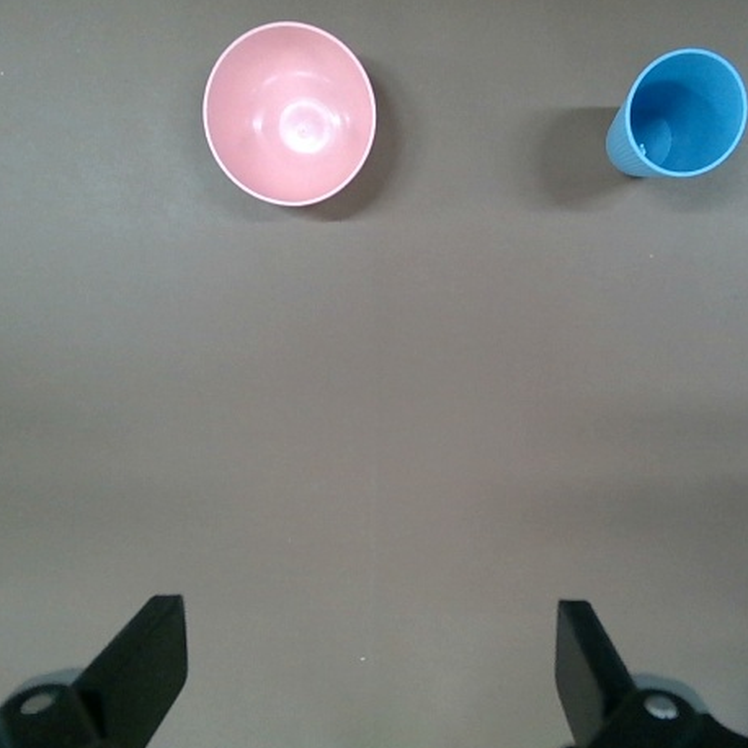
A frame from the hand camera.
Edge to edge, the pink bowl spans 5 in.
